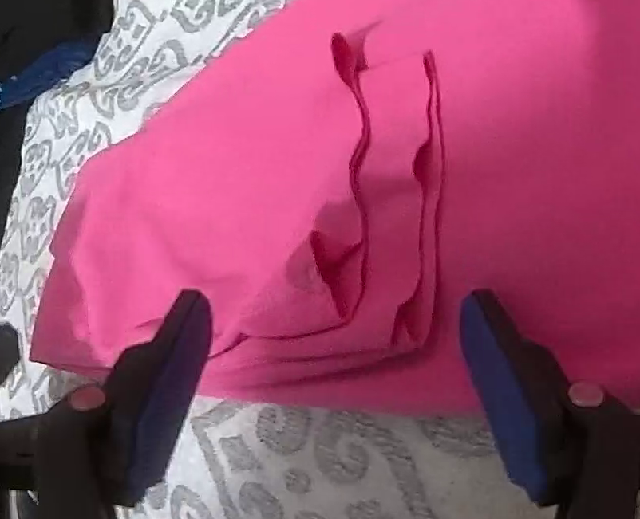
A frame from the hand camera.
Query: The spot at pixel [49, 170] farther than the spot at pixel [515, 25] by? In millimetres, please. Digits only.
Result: 282
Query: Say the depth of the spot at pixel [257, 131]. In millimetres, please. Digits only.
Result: 178
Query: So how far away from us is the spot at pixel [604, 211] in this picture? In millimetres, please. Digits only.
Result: 103
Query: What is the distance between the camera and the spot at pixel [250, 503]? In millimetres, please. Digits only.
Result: 164
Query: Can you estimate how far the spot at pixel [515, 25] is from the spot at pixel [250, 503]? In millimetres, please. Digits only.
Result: 182
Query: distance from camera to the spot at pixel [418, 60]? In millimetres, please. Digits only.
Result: 139
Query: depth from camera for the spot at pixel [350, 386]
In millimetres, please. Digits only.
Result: 141
